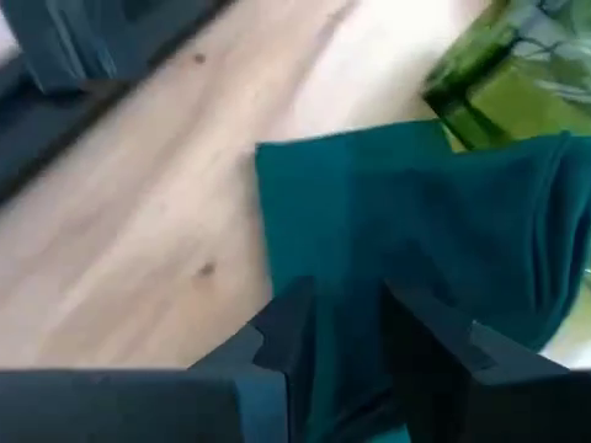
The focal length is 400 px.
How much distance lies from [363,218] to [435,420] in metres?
0.07

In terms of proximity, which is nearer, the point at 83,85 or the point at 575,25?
the point at 83,85

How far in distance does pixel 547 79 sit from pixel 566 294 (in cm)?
7.0

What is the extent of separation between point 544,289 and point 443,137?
0.06 meters

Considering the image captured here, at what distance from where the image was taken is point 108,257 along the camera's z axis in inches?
4.36

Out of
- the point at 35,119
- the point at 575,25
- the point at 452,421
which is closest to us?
the point at 452,421

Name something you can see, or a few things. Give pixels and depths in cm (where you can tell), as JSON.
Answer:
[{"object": "tipped glass", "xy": [560, 100]}, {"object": "napkin", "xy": [414, 246], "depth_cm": 12.1}]

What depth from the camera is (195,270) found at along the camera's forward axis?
0.389 feet

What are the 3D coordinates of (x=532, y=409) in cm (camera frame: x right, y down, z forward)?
(2.8, 2.2, 4.5)

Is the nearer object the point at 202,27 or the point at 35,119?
the point at 35,119

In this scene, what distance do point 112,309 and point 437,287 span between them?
9.2cm

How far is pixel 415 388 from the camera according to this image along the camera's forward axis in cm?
7.9

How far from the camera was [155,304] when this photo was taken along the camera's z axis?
0.11 meters

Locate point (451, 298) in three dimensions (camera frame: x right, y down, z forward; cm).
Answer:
(4.6, 2.3, 11.5)

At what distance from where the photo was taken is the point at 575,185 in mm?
107

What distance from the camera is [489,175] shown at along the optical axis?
116 mm

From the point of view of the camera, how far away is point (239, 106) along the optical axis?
13.0 cm

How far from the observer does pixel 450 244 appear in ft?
0.39
